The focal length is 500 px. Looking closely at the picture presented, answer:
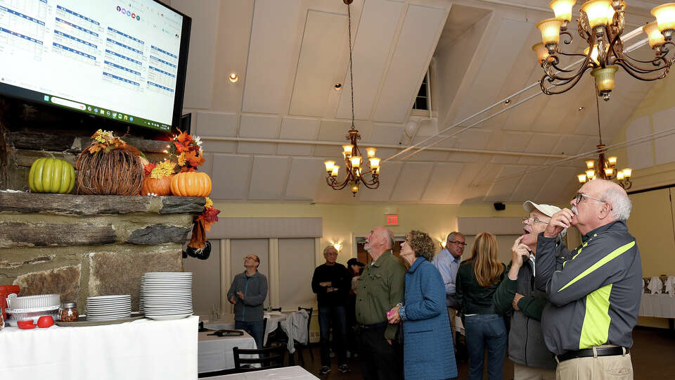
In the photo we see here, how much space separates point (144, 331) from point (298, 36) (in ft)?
20.7

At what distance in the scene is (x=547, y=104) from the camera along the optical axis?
374 inches

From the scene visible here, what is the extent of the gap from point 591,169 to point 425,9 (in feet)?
12.4

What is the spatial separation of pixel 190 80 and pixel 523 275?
19.5 ft

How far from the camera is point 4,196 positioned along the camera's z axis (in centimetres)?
179

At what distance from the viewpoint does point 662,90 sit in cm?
986

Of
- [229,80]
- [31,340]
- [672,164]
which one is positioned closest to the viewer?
[31,340]

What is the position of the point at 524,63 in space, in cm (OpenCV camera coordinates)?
(321, -217, 861)

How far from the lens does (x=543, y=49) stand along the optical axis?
4199 millimetres

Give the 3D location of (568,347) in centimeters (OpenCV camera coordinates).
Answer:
(105, 72, 228)

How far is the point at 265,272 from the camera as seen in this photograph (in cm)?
960

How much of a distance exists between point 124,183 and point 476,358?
130 inches

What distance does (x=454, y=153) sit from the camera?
983 centimetres

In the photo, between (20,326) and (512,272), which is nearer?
(20,326)

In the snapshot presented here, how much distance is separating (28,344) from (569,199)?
1201 centimetres

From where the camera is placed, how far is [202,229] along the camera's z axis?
2.40 meters

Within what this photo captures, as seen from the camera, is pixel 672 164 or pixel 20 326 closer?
pixel 20 326

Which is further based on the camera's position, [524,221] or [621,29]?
[621,29]

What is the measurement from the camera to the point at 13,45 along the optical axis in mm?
1846

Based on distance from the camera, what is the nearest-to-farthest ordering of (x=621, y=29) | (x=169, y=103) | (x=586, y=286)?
(x=586, y=286), (x=169, y=103), (x=621, y=29)

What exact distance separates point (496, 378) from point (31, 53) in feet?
12.6

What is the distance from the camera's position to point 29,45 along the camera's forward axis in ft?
6.25

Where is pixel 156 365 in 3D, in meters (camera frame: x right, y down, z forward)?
(-0.66, 0.64, 1.82)
